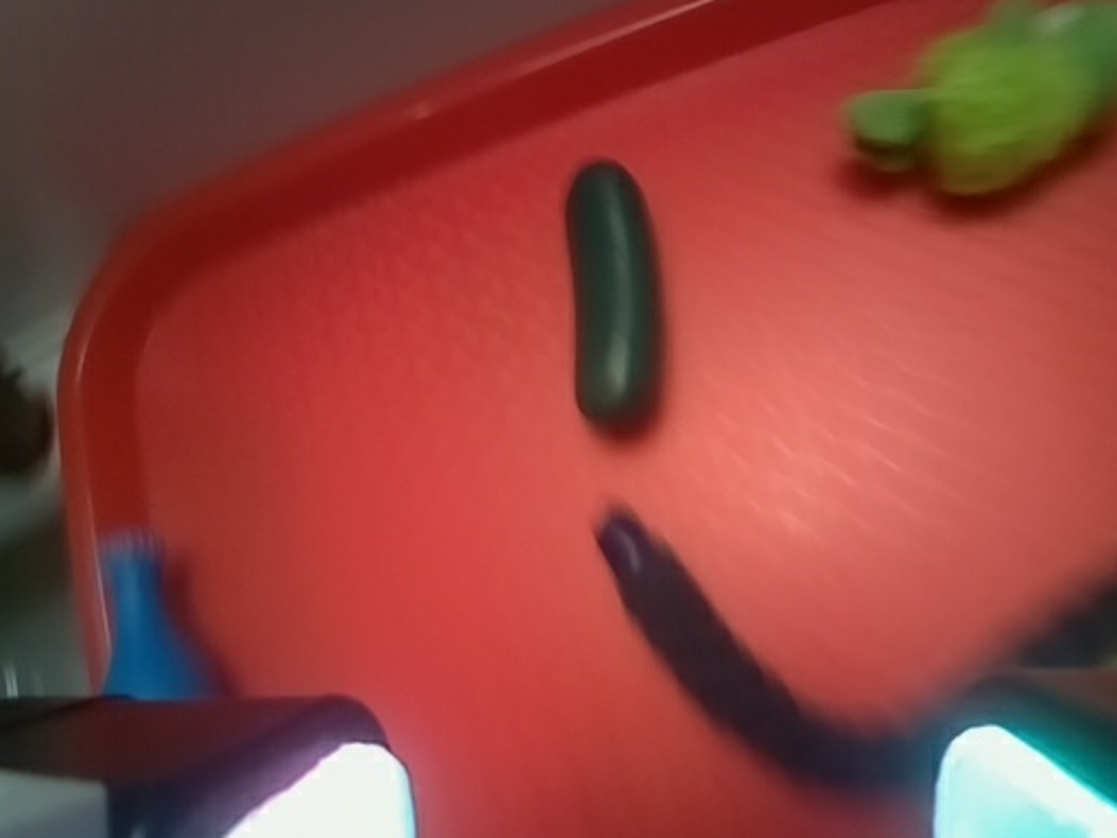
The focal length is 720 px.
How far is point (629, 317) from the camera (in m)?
0.20
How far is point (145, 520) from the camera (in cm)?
21.8
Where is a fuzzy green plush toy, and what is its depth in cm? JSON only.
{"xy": [1002, 81], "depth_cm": 16.9}
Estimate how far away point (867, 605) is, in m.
0.18
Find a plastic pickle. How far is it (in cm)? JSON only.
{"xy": [611, 291], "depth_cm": 19.5}
